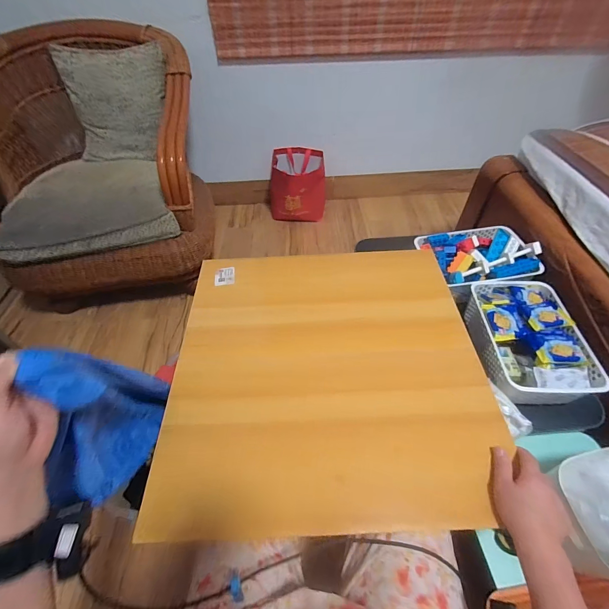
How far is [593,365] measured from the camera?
0.69m

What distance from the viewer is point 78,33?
124.2 centimetres

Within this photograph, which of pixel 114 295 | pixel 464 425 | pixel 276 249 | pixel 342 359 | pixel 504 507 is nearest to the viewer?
pixel 504 507

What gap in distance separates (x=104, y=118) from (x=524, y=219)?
1600 mm

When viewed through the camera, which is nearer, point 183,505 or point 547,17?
point 183,505

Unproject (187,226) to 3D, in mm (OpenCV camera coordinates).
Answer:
(-433, -287, 1167)

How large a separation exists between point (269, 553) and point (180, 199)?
103.0 centimetres

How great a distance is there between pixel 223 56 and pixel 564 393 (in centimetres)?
169.9

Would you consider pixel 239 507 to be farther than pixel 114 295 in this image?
No

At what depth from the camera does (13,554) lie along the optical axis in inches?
11.71

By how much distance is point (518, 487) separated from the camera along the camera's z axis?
0.46 metres

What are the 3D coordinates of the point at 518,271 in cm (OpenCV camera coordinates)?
(60.2, -9.3, 88.8)

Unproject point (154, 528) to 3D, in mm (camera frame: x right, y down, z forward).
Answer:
(-221, 330, 466)

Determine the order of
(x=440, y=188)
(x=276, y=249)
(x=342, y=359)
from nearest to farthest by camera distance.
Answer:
1. (x=342, y=359)
2. (x=276, y=249)
3. (x=440, y=188)

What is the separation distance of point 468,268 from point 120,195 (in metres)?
1.21

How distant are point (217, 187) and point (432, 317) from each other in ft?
4.96

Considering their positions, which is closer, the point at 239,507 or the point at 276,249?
the point at 239,507

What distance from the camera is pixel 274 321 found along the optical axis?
83.7 centimetres

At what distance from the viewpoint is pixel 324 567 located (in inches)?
22.27

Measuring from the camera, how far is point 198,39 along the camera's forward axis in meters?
1.39

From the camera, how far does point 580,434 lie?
2.390 feet

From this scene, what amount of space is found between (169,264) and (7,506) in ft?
3.04

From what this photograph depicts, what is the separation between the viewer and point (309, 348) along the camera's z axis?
834mm
